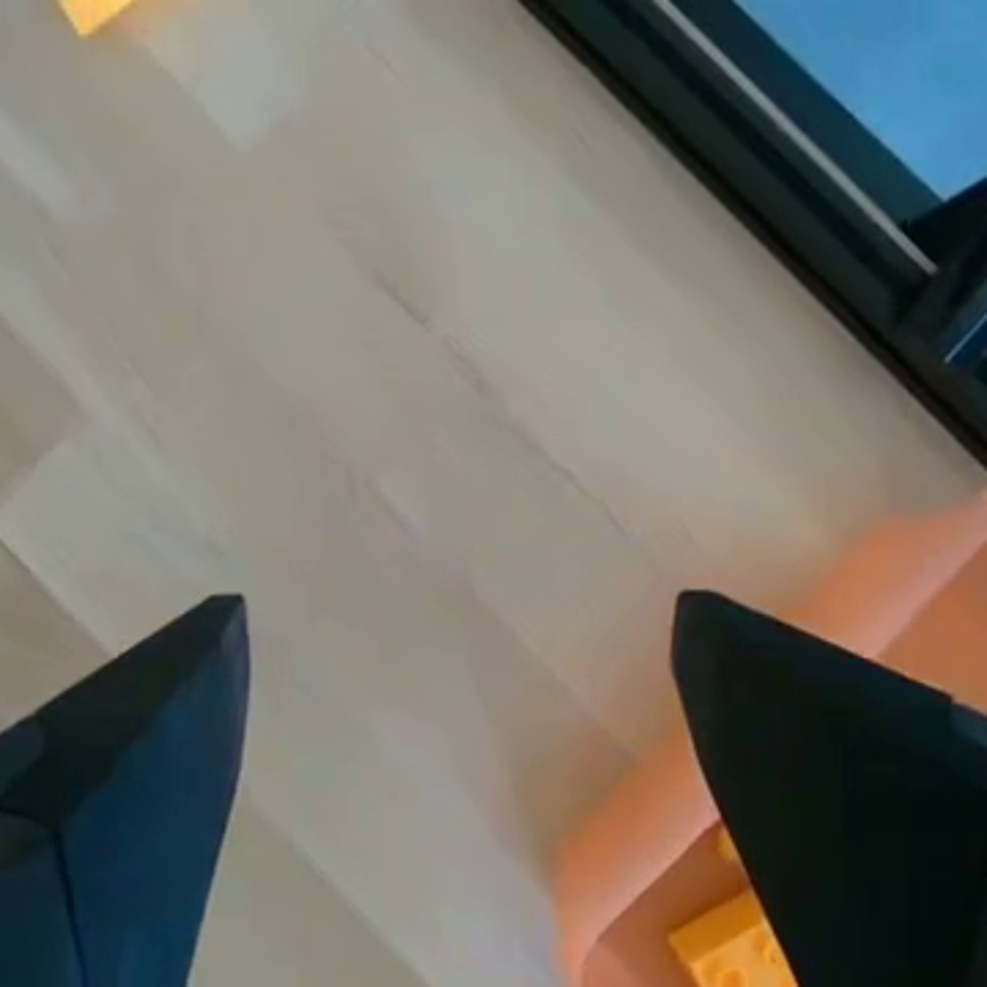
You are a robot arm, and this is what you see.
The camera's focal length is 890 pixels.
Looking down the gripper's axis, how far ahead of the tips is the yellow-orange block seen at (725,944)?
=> 9.6 centimetres
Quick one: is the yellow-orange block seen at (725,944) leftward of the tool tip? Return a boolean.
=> false
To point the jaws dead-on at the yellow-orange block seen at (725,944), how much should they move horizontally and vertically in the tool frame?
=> 9.0 centimetres right and 15.6 centimetres down
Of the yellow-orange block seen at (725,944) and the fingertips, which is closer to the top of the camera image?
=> the fingertips
